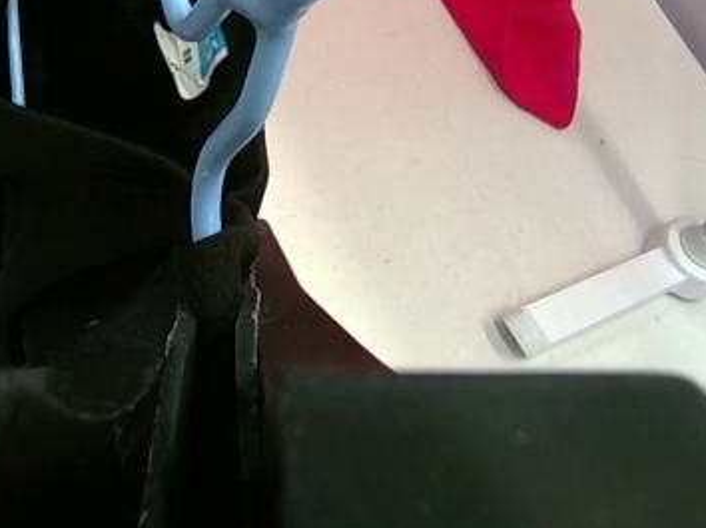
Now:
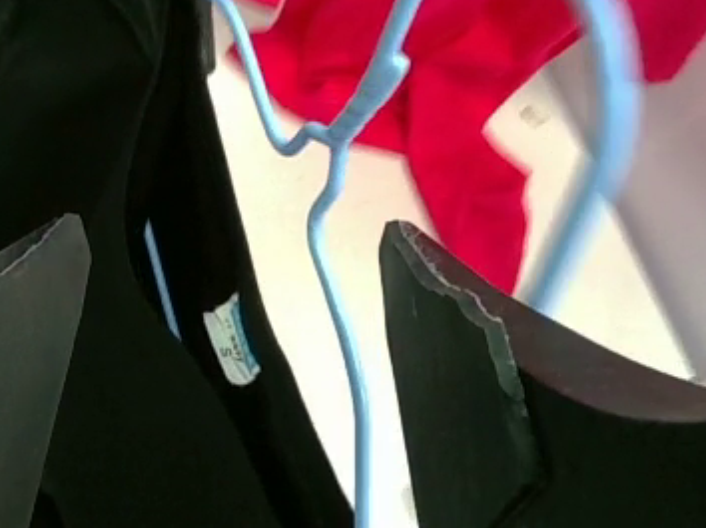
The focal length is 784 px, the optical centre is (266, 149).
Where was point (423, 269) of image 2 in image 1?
on the gripper
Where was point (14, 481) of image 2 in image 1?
on the gripper
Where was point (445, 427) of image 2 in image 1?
on the gripper
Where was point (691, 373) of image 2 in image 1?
out of view
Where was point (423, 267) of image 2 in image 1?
on the gripper
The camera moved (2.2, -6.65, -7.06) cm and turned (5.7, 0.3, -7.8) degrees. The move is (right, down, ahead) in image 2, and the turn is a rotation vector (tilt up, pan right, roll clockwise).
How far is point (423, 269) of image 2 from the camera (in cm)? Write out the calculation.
In image 1: it moves with the camera, so can't triangulate
Depth by eye ~ 11.5 cm
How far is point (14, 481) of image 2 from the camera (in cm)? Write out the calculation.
In image 1: it moves with the camera, so can't triangulate
Depth by eye ~ 10.8 cm
